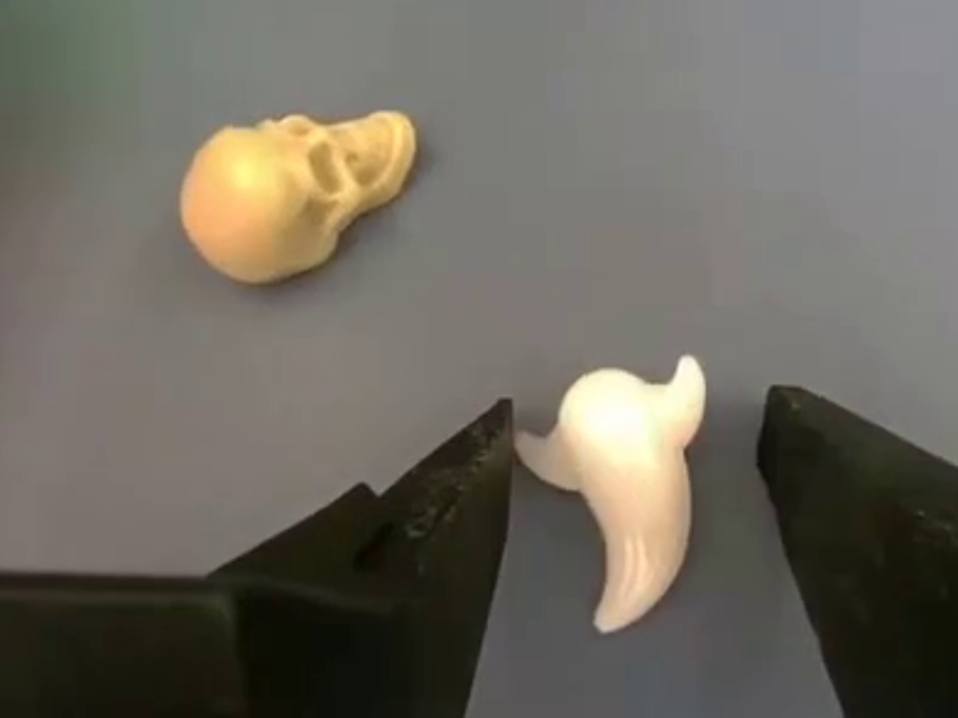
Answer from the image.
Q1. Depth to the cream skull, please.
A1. 10.9 cm

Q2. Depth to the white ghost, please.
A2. 10.2 cm

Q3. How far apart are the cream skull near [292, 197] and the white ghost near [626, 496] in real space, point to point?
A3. 6.0 cm

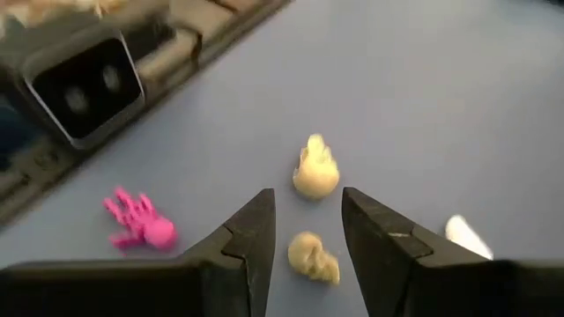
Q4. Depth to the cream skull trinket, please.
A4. 12.2 cm

